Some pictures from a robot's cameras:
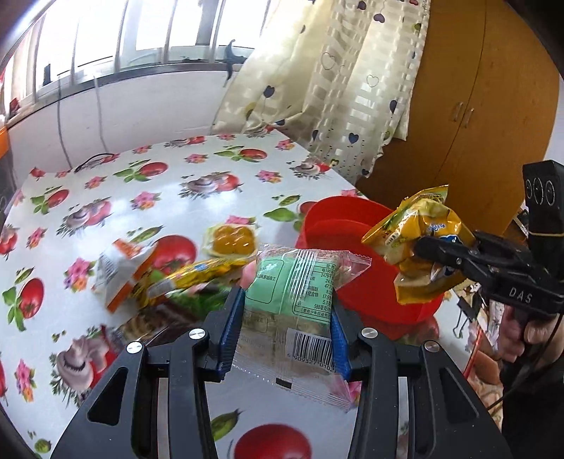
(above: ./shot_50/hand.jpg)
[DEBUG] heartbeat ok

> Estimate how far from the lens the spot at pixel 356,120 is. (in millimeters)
751 millimeters
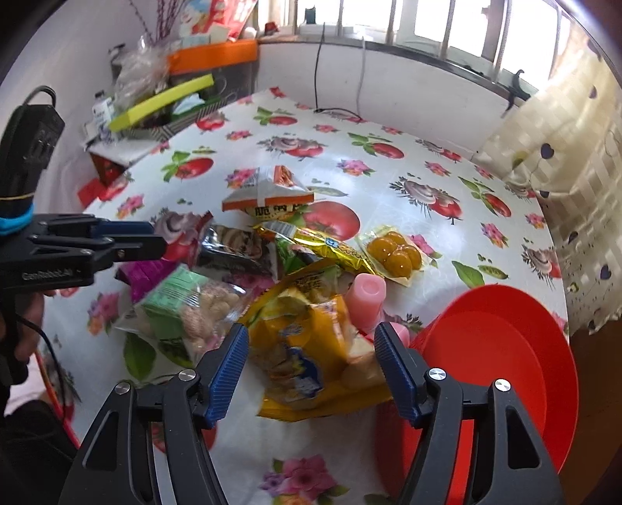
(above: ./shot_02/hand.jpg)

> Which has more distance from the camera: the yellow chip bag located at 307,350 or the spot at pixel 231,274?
the spot at pixel 231,274
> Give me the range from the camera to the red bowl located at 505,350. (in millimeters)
170 millimeters
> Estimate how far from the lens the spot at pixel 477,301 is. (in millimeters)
171 millimeters
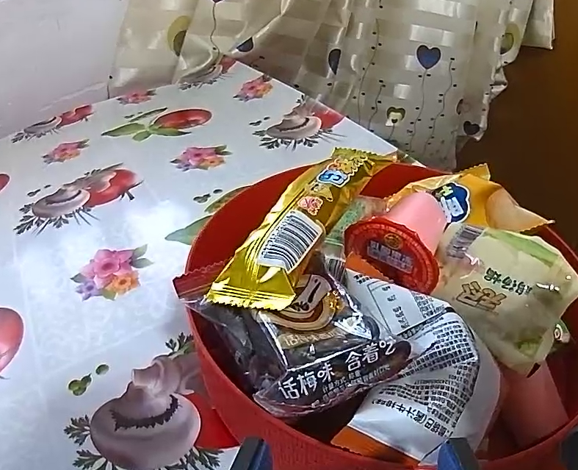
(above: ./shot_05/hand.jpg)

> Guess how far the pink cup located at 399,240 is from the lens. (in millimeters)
189 millimeters
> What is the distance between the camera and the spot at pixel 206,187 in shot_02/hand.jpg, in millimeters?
299 millimeters
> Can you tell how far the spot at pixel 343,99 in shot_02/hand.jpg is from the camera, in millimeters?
554 millimeters
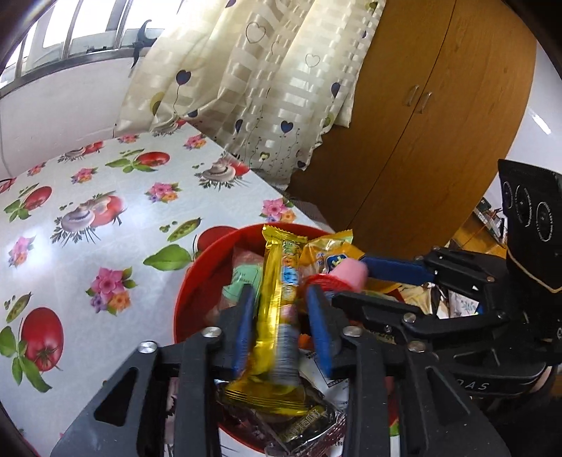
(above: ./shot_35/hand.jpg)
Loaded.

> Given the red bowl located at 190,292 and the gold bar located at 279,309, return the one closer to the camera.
the gold bar
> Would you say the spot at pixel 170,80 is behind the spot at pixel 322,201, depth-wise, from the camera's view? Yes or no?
no
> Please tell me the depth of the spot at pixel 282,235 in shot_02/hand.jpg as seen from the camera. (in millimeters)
207 millimeters
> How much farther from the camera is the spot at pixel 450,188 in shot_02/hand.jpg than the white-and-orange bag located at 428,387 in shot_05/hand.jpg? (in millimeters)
209 millimeters
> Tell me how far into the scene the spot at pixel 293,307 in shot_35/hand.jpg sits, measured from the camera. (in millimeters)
112 millimeters
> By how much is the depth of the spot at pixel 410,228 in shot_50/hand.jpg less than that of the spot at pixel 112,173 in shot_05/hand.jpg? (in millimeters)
264 millimeters
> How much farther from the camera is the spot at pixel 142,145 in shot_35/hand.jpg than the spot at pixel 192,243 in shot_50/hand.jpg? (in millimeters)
93 millimeters
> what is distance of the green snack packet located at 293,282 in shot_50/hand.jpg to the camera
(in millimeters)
104 millimeters
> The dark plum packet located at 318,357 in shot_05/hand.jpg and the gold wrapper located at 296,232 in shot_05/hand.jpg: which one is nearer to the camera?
the dark plum packet
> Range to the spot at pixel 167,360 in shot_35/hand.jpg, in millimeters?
65 millimeters
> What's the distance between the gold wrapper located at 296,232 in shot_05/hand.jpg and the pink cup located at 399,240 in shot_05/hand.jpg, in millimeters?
46 millimeters
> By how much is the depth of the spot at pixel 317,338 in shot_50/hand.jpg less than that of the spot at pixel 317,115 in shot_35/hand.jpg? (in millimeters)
624 millimeters
